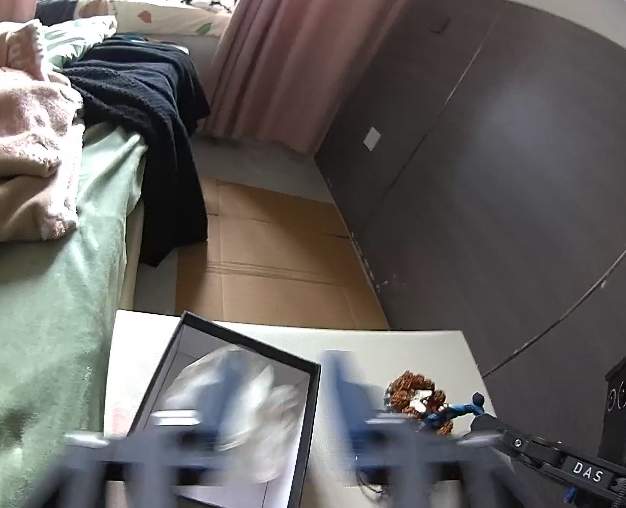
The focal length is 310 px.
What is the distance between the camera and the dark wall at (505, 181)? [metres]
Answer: About 0.702 m.
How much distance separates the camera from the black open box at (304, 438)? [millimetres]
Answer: About 167 mm.
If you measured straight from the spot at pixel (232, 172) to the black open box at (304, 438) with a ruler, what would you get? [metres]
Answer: About 1.269 m.
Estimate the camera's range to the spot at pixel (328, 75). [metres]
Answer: About 1.297 m.
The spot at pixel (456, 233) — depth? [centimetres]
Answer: About 84.0 cm.
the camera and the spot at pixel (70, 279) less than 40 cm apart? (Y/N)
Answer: Y.
